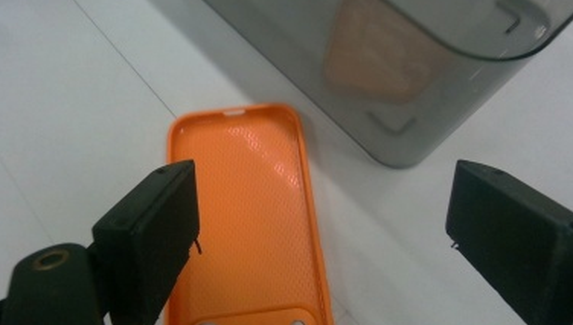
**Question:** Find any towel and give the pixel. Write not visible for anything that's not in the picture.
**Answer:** not visible

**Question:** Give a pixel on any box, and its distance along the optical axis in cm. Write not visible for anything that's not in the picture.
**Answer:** (396,55), 11.0 centimetres

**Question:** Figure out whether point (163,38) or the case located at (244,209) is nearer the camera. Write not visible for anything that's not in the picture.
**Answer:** The case located at (244,209)

